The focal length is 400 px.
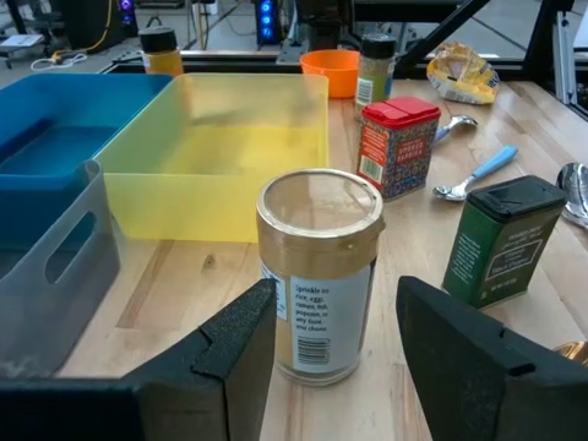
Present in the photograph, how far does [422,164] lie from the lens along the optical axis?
1.253 ft

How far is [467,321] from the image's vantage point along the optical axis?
0.08 meters

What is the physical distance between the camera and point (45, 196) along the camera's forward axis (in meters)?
0.30

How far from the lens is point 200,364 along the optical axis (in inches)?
2.43

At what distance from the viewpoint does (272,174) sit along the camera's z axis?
1.399 ft

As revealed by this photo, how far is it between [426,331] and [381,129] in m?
0.28

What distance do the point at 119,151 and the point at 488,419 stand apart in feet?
1.15

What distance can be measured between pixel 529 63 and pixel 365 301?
0.68m

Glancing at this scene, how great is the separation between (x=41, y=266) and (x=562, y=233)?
0.39m

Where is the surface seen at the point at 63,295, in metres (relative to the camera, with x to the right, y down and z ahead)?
(-0.137, 0.045, 0.236)

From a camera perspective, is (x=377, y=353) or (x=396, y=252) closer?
(x=377, y=353)

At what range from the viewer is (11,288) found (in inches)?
7.53

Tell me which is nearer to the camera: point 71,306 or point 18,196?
point 71,306

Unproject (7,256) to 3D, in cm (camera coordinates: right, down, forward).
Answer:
(-23.3, 2.9, 32.4)

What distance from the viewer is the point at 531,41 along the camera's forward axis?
0.67 m

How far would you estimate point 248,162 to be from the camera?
0.45 metres

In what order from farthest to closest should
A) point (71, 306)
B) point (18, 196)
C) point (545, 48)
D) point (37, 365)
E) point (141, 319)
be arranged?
point (545, 48), point (18, 196), point (141, 319), point (71, 306), point (37, 365)

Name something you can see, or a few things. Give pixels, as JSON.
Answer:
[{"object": "gold-lidded glass jar", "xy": [317, 275]}]
